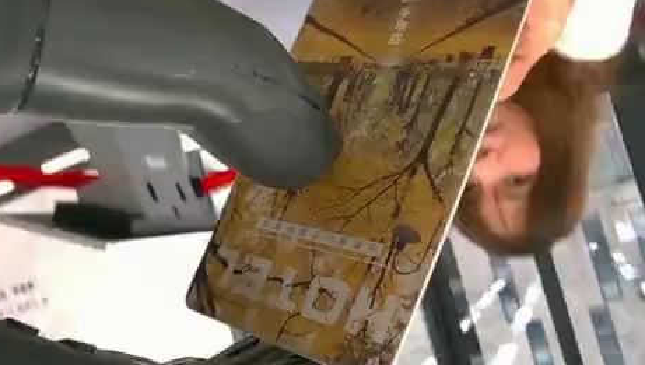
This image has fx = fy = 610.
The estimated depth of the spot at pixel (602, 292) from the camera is 2.27 m.
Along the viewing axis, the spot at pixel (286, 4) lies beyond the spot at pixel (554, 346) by 0.49 m.
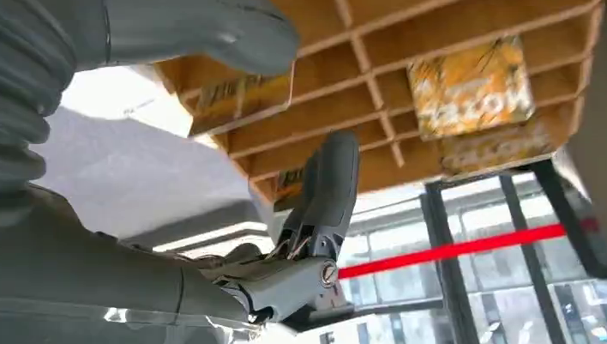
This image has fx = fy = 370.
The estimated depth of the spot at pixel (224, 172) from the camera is 2.49 m.
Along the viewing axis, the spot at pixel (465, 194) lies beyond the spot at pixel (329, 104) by 3.22 m.
